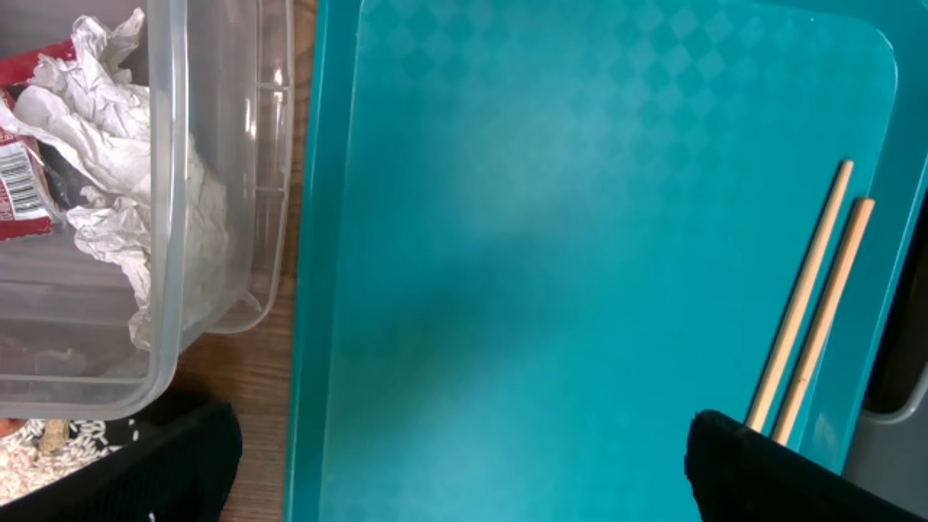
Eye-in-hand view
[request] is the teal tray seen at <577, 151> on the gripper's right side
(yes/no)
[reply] Yes.
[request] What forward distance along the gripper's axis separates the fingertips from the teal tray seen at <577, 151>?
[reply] The teal tray seen at <577, 151> is 16.3 cm ahead.
